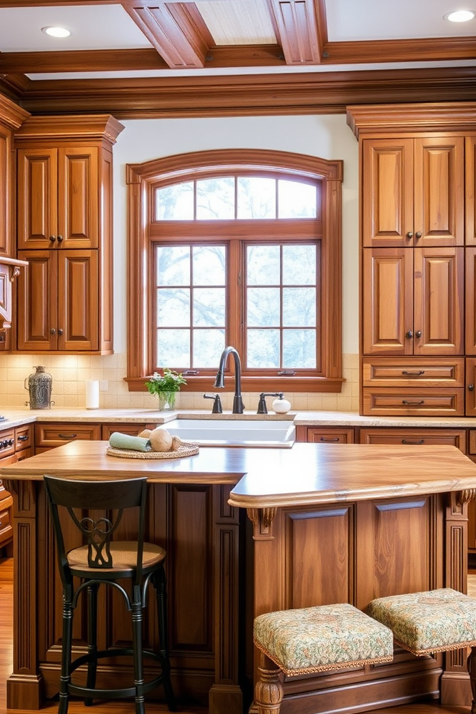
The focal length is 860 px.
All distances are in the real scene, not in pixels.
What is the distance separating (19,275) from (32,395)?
0.83 meters

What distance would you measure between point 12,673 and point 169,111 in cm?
401

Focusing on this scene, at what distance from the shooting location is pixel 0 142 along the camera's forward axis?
571cm

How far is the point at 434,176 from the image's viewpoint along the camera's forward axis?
556 centimetres

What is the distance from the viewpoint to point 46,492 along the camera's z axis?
10.4 ft

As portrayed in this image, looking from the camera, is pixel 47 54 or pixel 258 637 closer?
pixel 258 637

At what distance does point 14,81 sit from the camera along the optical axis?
5868mm

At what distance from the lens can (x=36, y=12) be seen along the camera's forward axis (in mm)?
4753

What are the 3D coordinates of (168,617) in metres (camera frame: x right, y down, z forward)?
(-0.27, 1.03, 3.35)

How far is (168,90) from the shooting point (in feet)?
19.6

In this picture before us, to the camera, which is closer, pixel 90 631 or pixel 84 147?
pixel 90 631

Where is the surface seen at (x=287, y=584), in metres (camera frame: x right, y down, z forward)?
(0.18, 0.83, 3.13)

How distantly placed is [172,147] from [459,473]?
3710mm

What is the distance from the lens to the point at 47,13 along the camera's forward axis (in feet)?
15.7

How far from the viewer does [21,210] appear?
5936 millimetres

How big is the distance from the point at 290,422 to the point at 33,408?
187 centimetres

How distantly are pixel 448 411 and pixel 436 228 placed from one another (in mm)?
1169

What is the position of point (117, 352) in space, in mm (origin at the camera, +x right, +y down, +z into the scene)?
(-879, -35, 6287)

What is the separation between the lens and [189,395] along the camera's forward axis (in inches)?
243

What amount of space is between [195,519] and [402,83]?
3.64 metres

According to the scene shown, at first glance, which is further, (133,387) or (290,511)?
(133,387)
